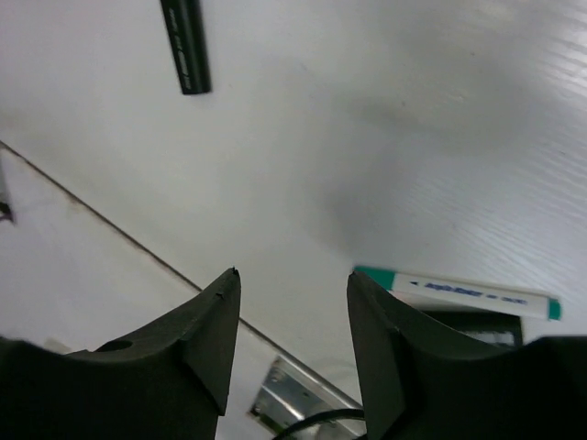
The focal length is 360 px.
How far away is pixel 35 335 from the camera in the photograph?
64.6 centimetres

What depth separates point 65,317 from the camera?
542 millimetres

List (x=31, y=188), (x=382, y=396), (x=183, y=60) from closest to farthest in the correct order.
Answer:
(x=382, y=396), (x=183, y=60), (x=31, y=188)

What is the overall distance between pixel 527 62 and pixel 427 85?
0.045 metres

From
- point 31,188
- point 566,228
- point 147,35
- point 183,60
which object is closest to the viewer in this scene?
point 566,228

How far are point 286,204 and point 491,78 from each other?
0.147 metres

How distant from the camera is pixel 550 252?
0.191 meters

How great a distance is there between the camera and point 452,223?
21.0 centimetres

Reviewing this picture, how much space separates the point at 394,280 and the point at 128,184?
259 millimetres

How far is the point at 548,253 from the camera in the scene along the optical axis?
0.630ft

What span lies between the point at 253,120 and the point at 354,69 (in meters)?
0.079

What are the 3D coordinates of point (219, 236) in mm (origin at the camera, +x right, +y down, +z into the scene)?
(-69, 11, 311)

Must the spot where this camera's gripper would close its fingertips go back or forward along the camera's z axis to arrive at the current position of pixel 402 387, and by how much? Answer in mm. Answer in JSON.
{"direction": "back", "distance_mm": 76}

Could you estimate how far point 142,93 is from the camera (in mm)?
286

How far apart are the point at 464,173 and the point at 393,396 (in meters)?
0.151

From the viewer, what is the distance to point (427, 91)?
0.618ft

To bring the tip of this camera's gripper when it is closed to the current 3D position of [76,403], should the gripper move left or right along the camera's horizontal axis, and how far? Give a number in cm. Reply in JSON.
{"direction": "left", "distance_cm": 2.5}

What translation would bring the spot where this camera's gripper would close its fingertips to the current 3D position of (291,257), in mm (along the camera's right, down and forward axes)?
(-4, 4, 132)

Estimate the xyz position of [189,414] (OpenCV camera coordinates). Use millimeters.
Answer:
(-24, 41, 77)

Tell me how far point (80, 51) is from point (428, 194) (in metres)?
0.305

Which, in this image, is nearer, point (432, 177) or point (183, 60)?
point (432, 177)

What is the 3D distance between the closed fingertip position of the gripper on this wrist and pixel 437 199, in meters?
0.108

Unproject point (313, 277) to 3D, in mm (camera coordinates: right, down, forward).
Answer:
(10, 41, 278)

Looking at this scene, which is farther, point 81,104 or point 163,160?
point 81,104

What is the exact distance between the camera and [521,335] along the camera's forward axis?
20.9 cm

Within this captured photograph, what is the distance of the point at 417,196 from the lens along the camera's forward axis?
0.214 m

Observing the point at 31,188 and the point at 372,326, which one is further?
the point at 31,188
